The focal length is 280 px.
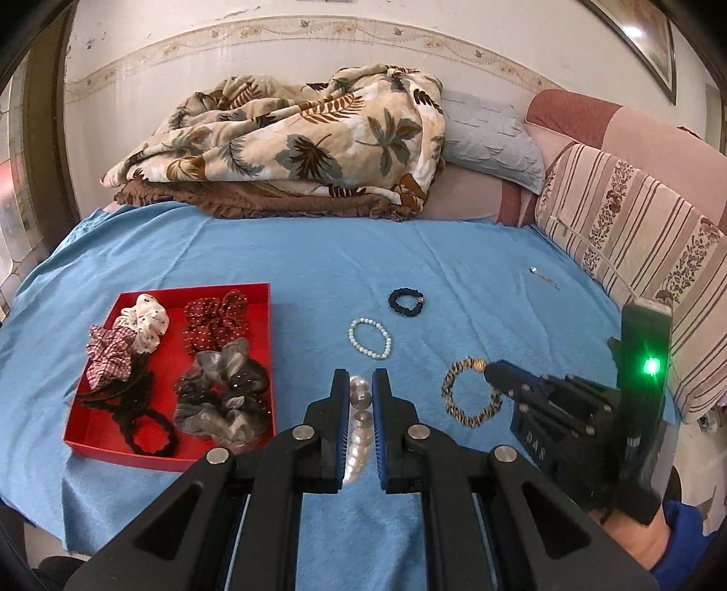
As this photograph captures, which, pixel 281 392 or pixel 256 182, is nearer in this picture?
pixel 281 392

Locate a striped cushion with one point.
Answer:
[635, 237]

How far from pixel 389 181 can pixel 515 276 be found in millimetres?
354

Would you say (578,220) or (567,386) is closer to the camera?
(567,386)

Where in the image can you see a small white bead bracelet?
(370, 339)

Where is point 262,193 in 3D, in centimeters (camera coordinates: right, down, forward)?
(-22.1, -24.9, 56.3)

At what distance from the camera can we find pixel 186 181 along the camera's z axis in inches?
19.80

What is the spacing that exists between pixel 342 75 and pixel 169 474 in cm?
90.9

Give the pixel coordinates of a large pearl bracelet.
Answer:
(358, 423)

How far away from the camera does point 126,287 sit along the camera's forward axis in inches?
13.46

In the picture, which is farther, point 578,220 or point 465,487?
point 578,220

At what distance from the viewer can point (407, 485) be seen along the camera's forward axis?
67 millimetres

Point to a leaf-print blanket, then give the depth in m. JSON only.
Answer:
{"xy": [295, 141], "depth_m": 0.496}

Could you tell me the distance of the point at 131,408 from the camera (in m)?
0.196

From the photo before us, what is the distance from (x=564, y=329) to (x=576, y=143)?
0.627 meters

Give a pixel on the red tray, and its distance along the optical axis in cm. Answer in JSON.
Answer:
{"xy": [259, 291], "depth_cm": 35.3}

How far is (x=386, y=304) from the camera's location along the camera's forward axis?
1.318 ft

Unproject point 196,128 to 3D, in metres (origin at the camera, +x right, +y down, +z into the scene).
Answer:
(-0.408, -0.437, 0.502)

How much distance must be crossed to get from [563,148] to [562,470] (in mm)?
896

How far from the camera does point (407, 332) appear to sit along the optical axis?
36.5 cm

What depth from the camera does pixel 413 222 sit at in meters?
0.645

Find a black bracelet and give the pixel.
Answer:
(405, 302)

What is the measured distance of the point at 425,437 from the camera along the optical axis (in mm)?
76
